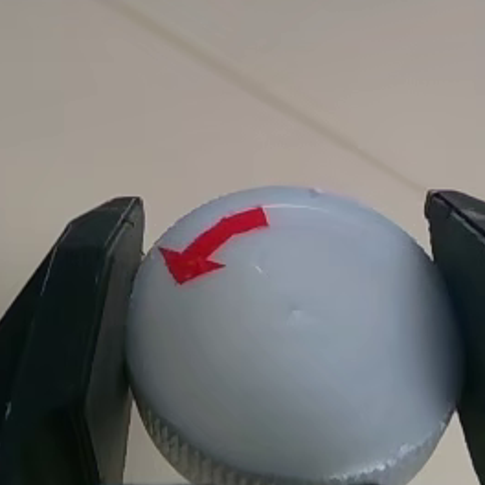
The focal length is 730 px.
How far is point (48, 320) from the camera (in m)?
0.089
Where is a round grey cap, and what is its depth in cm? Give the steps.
Location: (287, 351)
Opposite edges: (127, 336), (459, 363)
Size in the image = sqrt((459 - 127)**2 + (363 - 336)**2) = 333 px
True size ~ 4.8 cm
Depth = focal length * true size / size in the image = 730 * 4.8 / 333 = 10.5 cm
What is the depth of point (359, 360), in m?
0.100
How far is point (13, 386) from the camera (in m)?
0.081
